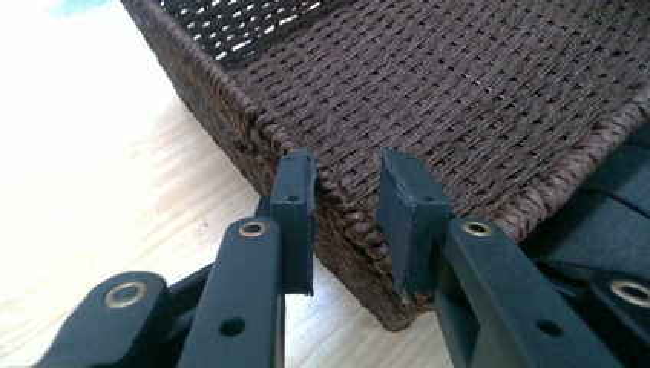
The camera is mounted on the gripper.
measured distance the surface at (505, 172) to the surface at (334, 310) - 5 inches
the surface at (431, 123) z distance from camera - 10 inches
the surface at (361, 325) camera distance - 8 inches
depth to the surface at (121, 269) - 9 inches
